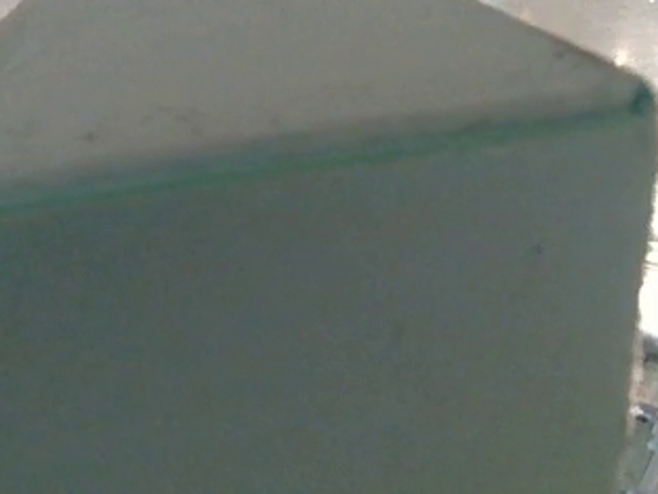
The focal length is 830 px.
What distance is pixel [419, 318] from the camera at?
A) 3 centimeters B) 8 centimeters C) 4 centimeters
C) 4 centimeters
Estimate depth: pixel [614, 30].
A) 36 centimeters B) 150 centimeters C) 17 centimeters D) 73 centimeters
C) 17 centimeters
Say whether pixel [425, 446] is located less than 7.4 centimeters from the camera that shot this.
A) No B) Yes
B) Yes
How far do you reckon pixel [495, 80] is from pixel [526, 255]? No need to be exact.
1 centimeter
